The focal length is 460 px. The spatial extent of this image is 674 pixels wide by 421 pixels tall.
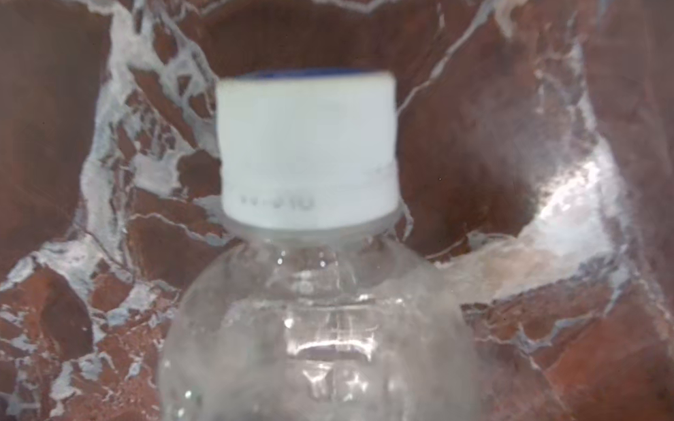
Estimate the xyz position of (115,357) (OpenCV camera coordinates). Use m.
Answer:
(-0.069, 0.043, 0.140)

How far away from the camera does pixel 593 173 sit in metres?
0.107

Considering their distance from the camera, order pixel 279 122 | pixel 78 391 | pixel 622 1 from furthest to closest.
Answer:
pixel 78 391, pixel 622 1, pixel 279 122

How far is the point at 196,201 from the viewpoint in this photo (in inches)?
4.79

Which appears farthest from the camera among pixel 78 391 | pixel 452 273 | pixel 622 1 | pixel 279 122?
pixel 78 391

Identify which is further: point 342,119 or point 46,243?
point 46,243

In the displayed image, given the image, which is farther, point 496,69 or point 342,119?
point 496,69

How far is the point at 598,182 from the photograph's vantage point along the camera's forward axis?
0.353 feet

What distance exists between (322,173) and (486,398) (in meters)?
0.086

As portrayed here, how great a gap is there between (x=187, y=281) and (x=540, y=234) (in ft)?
0.308

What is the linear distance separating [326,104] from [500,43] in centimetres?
4.9

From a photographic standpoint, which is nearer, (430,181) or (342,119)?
(342,119)

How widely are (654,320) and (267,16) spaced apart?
11.6 centimetres

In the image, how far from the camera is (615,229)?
11.0 centimetres

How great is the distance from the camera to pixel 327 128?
7.5 cm

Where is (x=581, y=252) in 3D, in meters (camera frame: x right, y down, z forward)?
(0.059, 0.010, 0.113)

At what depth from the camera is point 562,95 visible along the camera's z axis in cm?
10.3

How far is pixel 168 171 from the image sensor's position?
120mm

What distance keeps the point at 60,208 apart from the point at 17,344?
5.1 centimetres

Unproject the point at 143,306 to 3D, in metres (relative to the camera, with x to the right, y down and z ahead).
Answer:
(-0.057, 0.027, 0.134)

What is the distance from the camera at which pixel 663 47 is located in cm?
9.8

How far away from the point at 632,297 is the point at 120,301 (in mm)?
138

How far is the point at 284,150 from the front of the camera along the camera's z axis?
7.6 centimetres
